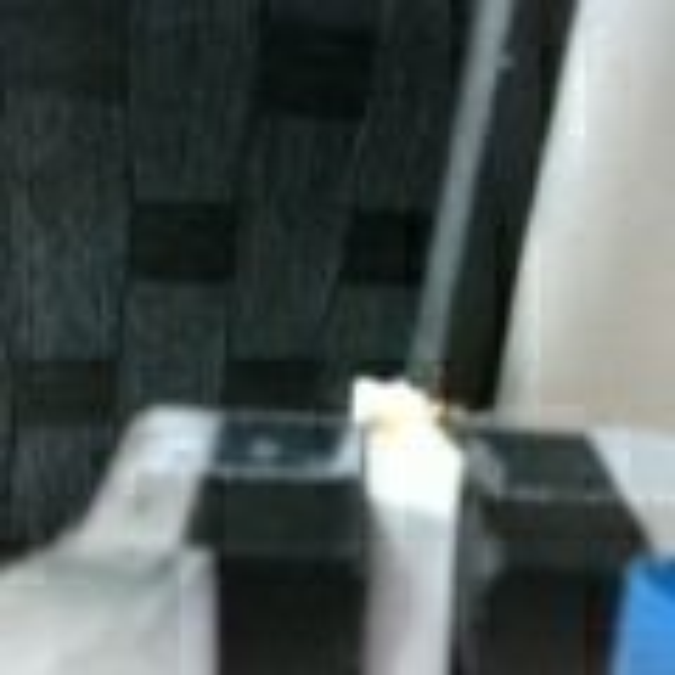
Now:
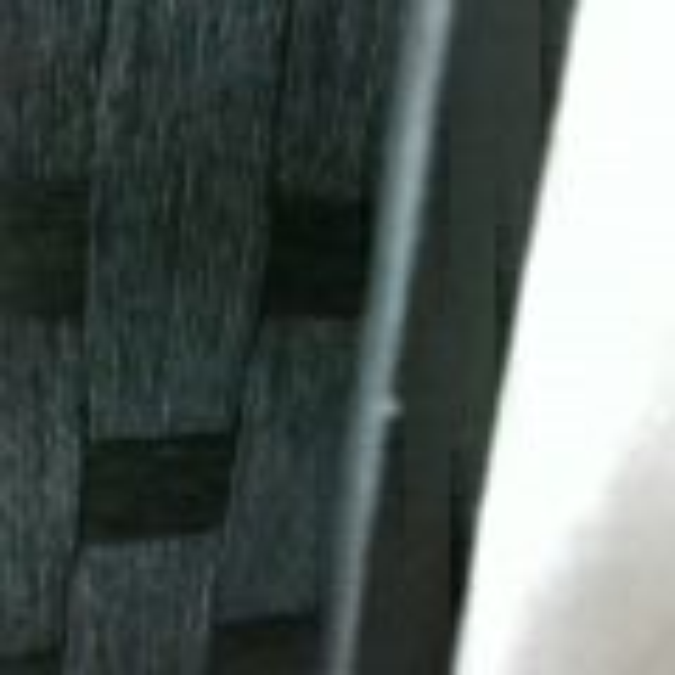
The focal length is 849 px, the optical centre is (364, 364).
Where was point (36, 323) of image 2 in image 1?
[96, 104]
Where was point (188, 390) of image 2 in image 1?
[204, 167]
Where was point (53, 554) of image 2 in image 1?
[111, 285]
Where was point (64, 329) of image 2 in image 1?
[115, 110]
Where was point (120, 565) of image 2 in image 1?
[159, 300]
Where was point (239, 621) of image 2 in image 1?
[246, 358]
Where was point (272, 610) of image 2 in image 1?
[272, 353]
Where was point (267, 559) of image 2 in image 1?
[266, 311]
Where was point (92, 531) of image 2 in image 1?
[139, 270]
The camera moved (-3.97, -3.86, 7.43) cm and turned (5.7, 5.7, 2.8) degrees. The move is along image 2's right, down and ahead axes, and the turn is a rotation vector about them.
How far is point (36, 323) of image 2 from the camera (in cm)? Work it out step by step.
Same point in image 1: (96, 104)
Lens distortion: small
Corrected for the turn = (96, 104) rotated by (-5.7, -5.7, -2.8) degrees = (-3, 202)
Disparity in y = 202 - 323 = -121 px
Pixels from centre = 202 - 364 = -162 px
Depth = (focal length * move down - pixels from centre * move ahead) / disparity = (849 * (-3.86) - (-162) * 7.43) / (-121) = (-3277.14 - (-1203.66)) / (-121) = -2073.48 / (-121) = 17.1 cm
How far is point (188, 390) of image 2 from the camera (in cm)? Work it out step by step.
Same point in image 1: (204, 167)
Lens distortion: small
Corrected for the turn = (204, 167) rotated by (-5.7, -5.7, -2.8) degrees = (111, 261)
Disparity in y = 261 - 390 = -129 px
Pixels from centre = 261 - 364 = -103 px
Depth = (focal length * move down - pixels from centre * move ahead) / disparity = (849 * (-3.86) - (-103) * 7.43) / (-129) = (-3277.14 - (-765.29)) / (-129) = -2511.85 / (-129) = 19.5 cm
